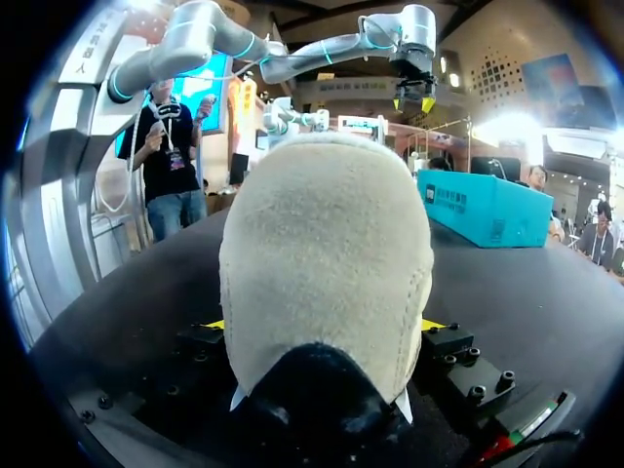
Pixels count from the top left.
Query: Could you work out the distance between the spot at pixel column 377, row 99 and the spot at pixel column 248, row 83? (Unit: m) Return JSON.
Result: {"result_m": 4.076}
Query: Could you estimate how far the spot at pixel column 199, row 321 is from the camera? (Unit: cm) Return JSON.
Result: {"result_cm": 14.4}
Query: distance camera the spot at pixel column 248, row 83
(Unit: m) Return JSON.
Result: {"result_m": 3.809}
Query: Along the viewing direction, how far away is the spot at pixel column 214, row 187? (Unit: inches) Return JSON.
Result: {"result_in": 134.5}
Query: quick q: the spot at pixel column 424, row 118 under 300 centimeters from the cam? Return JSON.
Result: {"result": false}
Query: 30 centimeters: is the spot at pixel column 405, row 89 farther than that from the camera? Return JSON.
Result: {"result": true}
